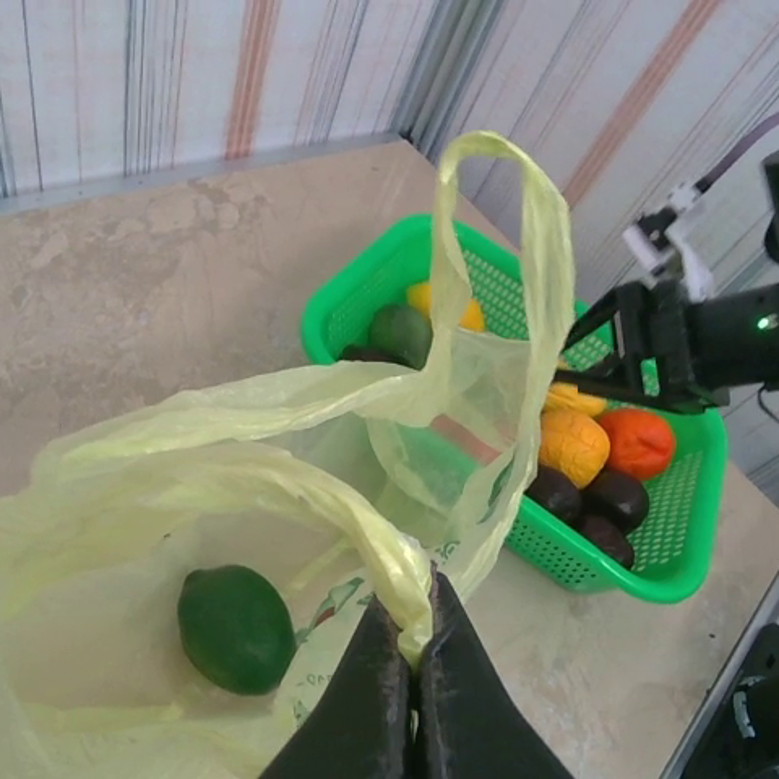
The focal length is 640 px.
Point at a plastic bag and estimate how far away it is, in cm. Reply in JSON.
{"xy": [39, 666], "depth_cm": 36.6}
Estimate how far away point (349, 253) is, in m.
0.707
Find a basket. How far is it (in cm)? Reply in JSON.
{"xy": [674, 542], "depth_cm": 51.9}
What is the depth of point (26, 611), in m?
0.373
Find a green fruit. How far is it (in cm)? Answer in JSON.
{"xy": [234, 617], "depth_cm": 37.8}
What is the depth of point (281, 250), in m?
0.667
